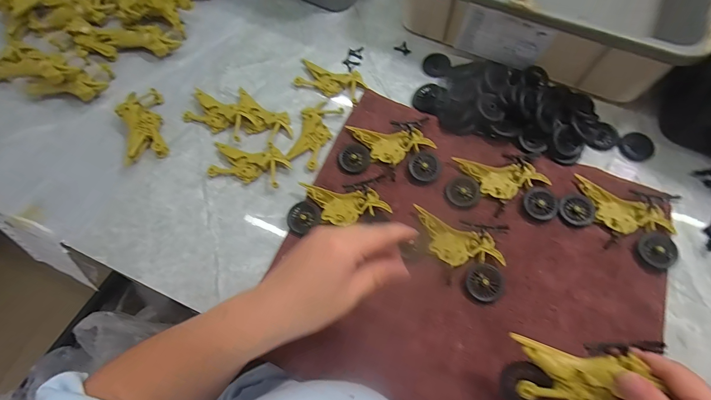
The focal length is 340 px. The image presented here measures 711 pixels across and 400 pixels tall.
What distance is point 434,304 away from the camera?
0.34m

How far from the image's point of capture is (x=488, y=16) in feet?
1.33

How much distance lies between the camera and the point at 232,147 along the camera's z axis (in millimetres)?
426

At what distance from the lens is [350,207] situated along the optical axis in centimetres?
38.2

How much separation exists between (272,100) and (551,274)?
0.40 meters

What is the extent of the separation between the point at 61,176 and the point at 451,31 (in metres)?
0.53

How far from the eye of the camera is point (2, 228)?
1.428ft

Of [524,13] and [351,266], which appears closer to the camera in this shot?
[351,266]

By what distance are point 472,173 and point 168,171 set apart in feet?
1.22

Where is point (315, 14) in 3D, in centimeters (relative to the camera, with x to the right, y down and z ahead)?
(-6.2, -28.7, 52.3)

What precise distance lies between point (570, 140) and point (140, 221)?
20.47 inches

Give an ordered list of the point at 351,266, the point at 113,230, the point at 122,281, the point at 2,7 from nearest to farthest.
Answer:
the point at 351,266, the point at 113,230, the point at 2,7, the point at 122,281

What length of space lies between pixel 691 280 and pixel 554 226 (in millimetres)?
145

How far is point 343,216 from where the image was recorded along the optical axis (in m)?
0.38

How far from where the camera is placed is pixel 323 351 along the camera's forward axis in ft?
1.08

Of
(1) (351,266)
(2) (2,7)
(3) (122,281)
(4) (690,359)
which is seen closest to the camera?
(1) (351,266)

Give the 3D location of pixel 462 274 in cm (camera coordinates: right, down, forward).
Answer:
(11.1, 7.8, 35.2)

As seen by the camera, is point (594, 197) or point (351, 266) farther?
point (594, 197)

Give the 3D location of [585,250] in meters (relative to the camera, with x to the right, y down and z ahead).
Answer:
(0.248, 0.054, 0.365)

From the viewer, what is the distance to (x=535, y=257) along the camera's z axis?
1.186ft

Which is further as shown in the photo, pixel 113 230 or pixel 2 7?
pixel 2 7

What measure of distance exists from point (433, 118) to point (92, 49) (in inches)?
19.52

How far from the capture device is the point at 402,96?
45.5cm
